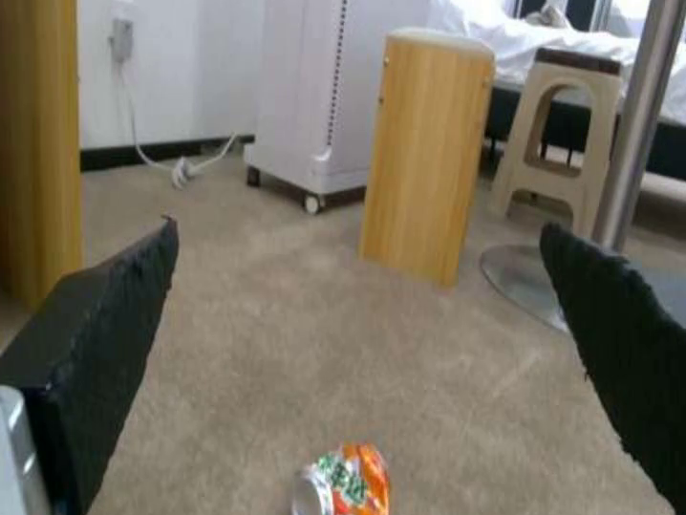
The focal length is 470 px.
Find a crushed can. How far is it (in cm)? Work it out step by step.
Pixel: (341, 494)
Endpoints: (292, 494), (389, 494)
Size in the image = 389 - 292 = 97 px
Physical size: about 9.6 cm
Depth = focal length * physical size / size in the image = 470 * 9.6 / 97 = 46.5 cm
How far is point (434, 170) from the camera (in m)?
0.971
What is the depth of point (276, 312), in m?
0.812
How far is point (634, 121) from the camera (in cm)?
95.2
